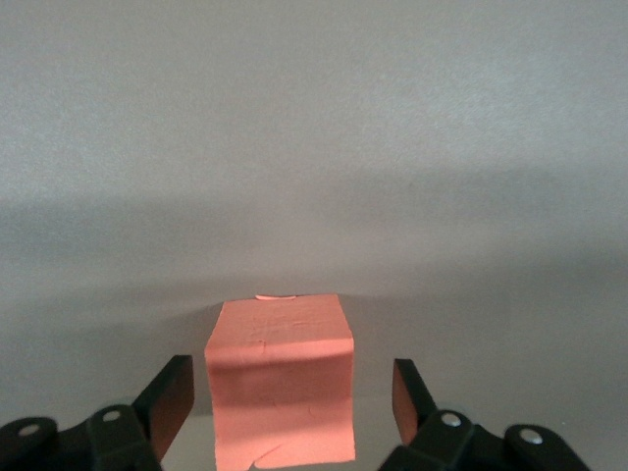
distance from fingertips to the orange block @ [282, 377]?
Around 0.5 inches.
